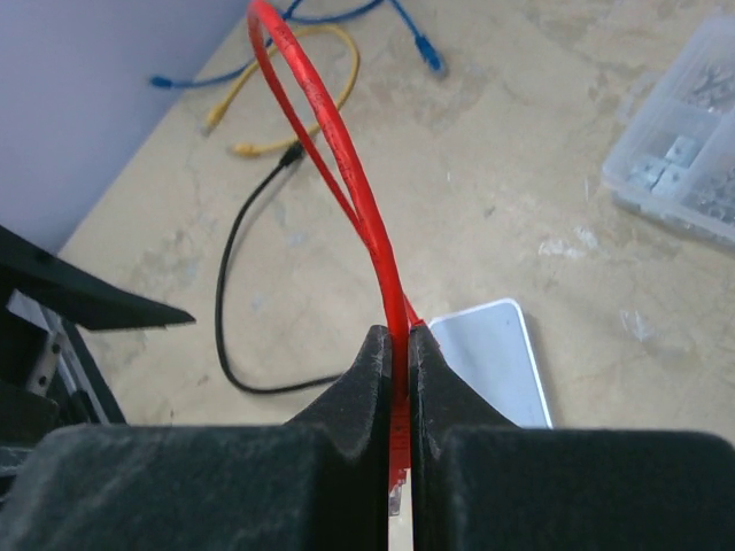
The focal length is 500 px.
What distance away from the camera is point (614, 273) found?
0.33 metres

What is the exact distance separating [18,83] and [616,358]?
683 millimetres

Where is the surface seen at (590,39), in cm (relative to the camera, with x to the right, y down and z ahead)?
(18.5, -19.6, 39.9)

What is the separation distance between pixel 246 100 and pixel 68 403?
0.39m

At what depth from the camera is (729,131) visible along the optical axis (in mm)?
284

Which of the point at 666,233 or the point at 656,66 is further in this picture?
the point at 656,66

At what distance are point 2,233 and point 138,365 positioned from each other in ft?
0.98

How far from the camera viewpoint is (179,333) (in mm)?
521

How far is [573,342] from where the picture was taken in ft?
1.07

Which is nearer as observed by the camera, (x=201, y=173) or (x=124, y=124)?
(x=201, y=173)

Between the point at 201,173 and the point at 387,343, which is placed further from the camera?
the point at 201,173

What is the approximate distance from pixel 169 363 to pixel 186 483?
20.51 inches

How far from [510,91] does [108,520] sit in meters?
0.45

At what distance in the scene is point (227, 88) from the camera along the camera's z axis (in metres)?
0.63

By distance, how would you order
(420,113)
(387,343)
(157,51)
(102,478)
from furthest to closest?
(157,51) → (420,113) → (387,343) → (102,478)

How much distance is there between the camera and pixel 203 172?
0.59 metres

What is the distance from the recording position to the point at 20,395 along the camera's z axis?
0.909ft

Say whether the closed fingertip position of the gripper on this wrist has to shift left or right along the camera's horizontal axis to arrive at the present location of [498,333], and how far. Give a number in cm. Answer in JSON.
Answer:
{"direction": "right", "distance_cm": 7.9}

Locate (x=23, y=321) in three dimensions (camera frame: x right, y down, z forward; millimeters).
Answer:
(-191, 26, 291)

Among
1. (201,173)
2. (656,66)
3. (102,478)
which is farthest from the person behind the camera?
(201,173)

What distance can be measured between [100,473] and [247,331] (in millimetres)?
454

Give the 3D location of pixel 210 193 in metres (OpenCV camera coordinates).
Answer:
(-0.174, -0.091, 0.573)

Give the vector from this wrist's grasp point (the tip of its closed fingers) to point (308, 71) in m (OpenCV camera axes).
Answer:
(-0.025, -0.081, -0.015)

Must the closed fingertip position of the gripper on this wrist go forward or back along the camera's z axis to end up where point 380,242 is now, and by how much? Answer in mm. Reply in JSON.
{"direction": "back", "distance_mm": 22}

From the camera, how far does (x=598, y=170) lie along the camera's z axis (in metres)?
0.36

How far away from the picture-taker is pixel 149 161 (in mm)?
659

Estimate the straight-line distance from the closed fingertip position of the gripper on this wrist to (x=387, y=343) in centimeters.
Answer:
1.9
